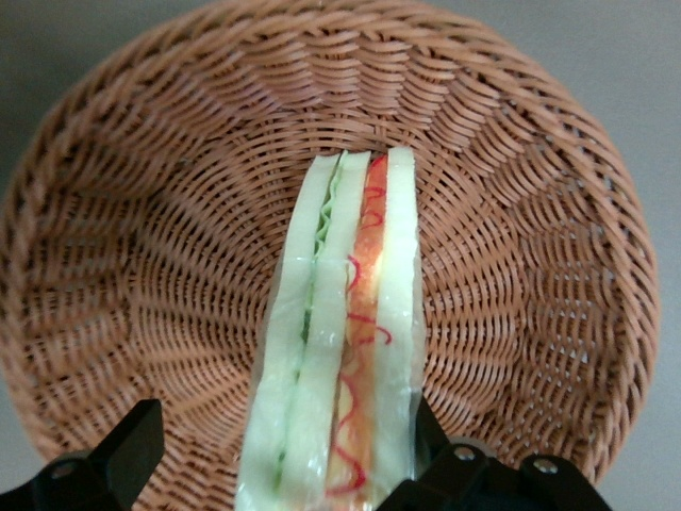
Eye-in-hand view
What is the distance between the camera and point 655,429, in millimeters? approx. 250mm
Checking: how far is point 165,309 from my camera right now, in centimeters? approx. 22.3cm
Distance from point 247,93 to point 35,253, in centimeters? approx. 11.6cm
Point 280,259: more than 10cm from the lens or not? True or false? true
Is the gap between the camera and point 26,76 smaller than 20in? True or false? true
